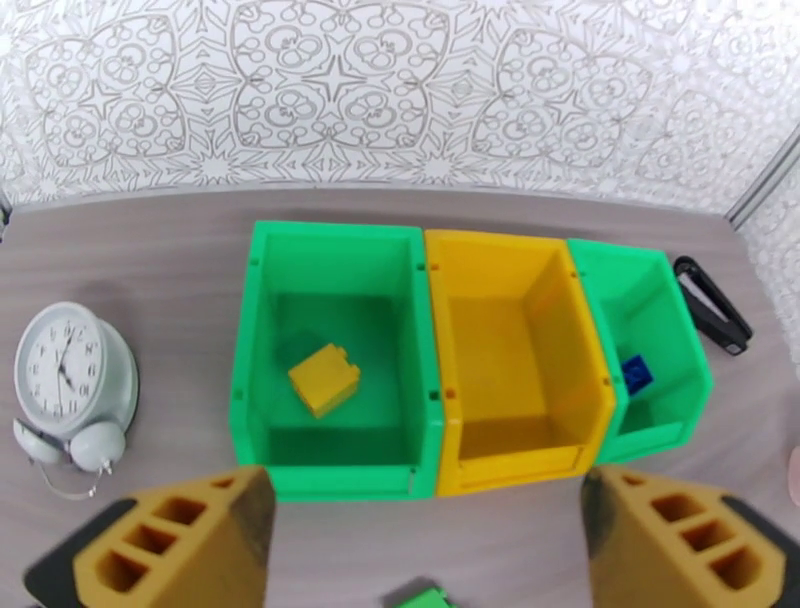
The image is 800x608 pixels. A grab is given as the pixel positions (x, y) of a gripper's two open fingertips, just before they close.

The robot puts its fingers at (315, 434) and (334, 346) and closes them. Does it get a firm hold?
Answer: Yes

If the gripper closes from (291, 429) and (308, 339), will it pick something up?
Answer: No

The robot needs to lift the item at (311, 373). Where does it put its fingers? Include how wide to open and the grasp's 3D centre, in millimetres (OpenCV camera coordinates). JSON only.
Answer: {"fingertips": [[309, 354], [346, 418]], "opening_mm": 57, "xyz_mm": [-67, 69, 294]}

